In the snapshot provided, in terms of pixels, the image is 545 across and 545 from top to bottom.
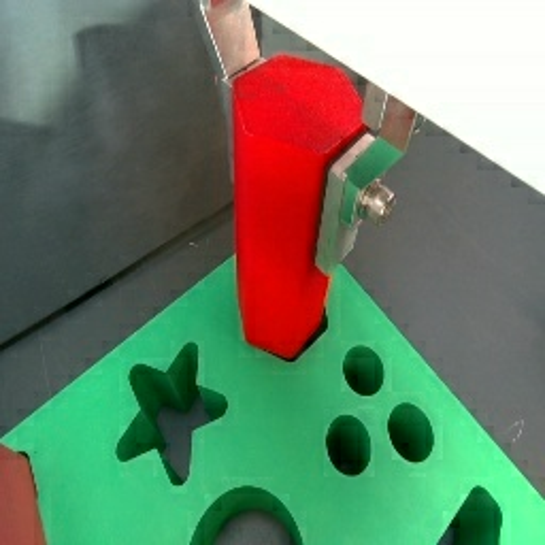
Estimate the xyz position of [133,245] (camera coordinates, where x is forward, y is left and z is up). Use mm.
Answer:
(273, 109, 18)

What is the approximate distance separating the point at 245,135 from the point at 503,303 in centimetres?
24.4

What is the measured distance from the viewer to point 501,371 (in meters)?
0.230

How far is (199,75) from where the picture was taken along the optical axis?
0.279 m

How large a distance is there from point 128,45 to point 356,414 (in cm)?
25.7

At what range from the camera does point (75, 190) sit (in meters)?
0.254

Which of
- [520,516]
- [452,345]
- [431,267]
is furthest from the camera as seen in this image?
[431,267]

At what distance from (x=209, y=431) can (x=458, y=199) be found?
0.273m

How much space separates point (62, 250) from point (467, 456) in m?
0.282

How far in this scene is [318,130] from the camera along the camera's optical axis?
110mm

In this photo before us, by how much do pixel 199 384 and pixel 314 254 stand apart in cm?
8.7

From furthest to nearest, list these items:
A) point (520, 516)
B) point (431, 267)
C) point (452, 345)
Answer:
point (431, 267) → point (452, 345) → point (520, 516)

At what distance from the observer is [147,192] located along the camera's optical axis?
27.3 centimetres

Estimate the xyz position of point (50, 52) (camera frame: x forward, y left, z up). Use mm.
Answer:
(239, 156, 121)

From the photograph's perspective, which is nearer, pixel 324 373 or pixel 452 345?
pixel 324 373

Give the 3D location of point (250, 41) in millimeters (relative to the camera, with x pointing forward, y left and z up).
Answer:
(130, 6, 69)

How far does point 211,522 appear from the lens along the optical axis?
16.5 cm

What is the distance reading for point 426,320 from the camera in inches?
9.83

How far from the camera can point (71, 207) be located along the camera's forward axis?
254 mm

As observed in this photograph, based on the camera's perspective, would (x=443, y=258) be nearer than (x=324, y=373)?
No

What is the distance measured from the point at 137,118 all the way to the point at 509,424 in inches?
12.34

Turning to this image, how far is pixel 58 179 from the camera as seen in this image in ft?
0.815

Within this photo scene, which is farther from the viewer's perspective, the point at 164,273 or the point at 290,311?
the point at 164,273
